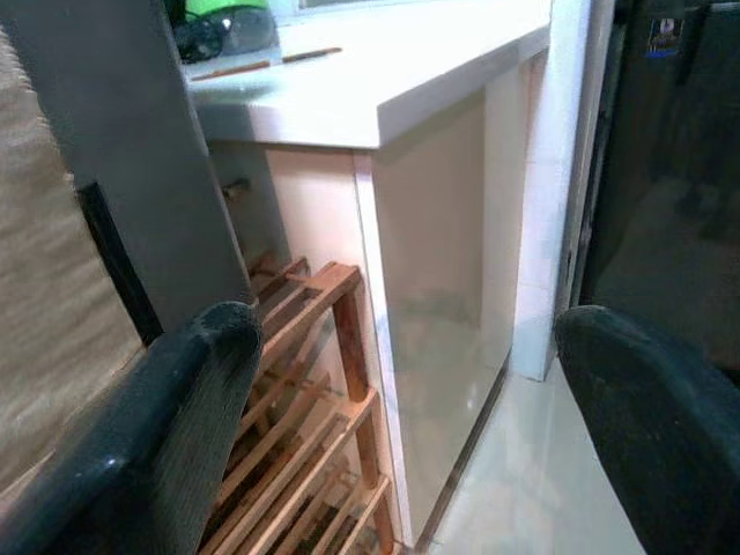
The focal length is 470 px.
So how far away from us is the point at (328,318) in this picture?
0.529m

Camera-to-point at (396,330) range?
0.539m

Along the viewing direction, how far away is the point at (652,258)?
1.003m

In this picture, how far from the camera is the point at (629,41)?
0.832m

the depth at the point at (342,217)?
0.467m

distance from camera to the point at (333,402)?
0.597m

